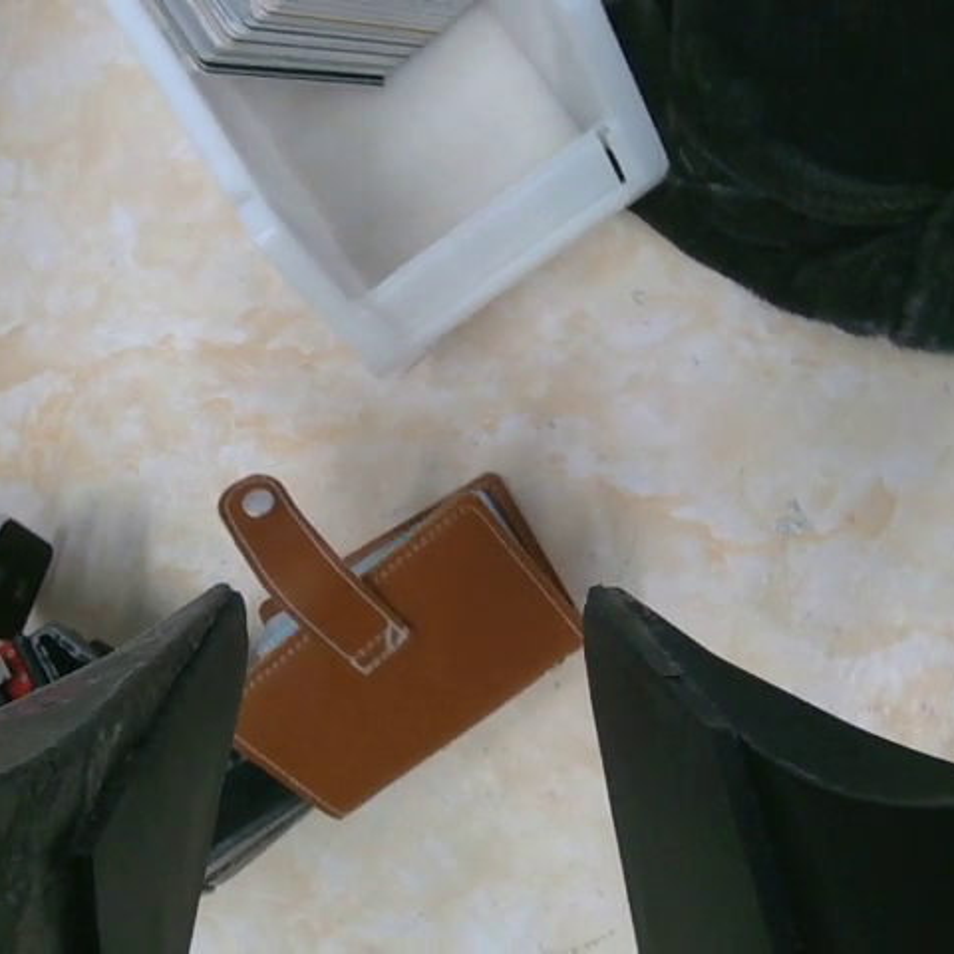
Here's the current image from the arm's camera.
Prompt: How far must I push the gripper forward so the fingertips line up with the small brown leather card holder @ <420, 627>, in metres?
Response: roughly 0.052 m

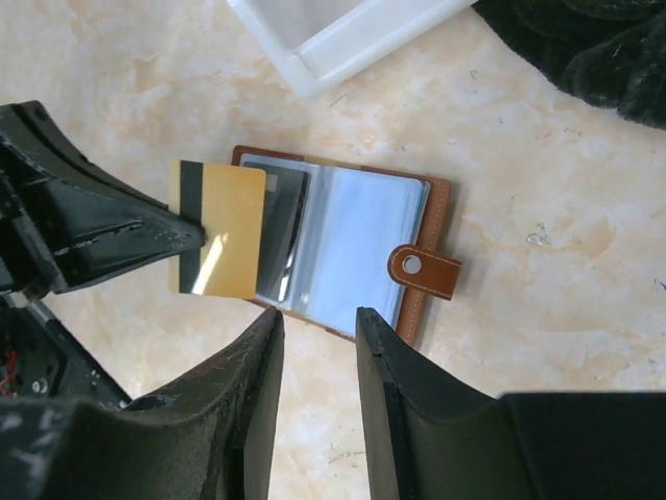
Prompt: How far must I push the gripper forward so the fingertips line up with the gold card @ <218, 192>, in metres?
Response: roughly 0.113 m

